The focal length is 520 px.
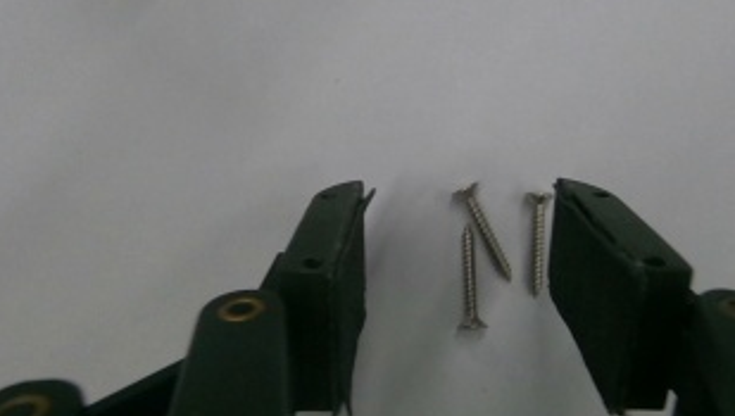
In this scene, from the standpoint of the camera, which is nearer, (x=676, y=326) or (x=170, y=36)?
(x=676, y=326)

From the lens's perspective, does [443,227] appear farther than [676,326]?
Yes

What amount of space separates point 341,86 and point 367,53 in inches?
0.44

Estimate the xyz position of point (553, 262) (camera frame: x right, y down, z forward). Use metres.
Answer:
(0.036, 0.011, 0.097)

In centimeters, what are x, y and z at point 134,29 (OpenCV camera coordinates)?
(-6.0, -4.6, 13.6)

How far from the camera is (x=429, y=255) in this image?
0.123 metres

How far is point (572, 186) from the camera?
0.299 feet

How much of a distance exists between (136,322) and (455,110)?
0.091 m

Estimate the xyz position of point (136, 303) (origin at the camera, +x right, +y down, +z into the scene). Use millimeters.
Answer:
(-54, 22, 125)

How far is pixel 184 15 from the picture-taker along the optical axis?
0.448ft

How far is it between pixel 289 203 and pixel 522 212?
5.7cm

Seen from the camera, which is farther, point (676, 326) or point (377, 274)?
point (377, 274)

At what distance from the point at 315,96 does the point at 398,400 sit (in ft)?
0.249

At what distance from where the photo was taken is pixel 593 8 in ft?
0.430

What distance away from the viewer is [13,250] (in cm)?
12.9

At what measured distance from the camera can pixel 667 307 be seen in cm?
6.7

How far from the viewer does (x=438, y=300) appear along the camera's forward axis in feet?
0.397

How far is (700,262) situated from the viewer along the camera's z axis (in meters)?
0.119

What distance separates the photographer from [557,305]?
0.095m

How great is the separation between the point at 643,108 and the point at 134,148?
128 mm
